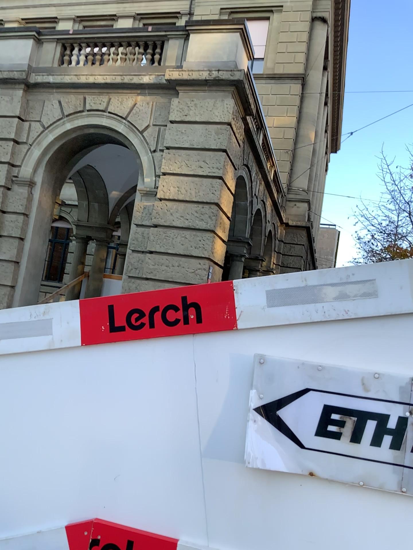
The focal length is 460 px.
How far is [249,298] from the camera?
4.41ft

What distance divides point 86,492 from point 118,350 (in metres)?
0.44

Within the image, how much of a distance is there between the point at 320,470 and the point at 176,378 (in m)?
0.48

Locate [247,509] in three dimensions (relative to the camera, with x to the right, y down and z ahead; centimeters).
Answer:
(12, 67, 128)

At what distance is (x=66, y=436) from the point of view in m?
1.43

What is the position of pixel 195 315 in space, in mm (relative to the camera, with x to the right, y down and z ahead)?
(-30, 140, 1369)

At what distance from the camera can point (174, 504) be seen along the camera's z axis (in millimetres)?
1325

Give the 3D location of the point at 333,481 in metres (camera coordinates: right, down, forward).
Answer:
(0.35, 0.58, 1.24)

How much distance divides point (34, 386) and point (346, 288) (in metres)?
1.02

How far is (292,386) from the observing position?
1256 mm

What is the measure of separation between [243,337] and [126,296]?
1.26ft

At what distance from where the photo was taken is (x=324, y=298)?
1292 mm

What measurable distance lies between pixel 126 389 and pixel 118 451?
7.3 inches

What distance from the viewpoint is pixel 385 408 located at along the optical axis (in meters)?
1.20

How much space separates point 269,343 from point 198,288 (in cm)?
27

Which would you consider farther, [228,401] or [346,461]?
[228,401]

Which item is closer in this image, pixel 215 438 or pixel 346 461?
pixel 346 461

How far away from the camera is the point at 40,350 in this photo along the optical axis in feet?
4.88

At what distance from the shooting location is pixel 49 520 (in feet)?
4.63

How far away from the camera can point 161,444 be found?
1.36 meters
